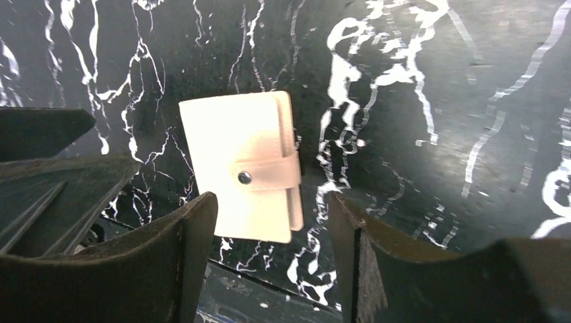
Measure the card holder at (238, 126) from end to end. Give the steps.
Actual size ≈ 10.8 cm
Opposite edges: (233, 95), (254, 238)
Apparent size = sqrt((254 - 233)^2 + (238 - 95)^2) = 145 px
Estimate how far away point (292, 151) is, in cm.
19.7
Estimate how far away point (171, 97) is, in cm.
22.2
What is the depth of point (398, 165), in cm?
18.7
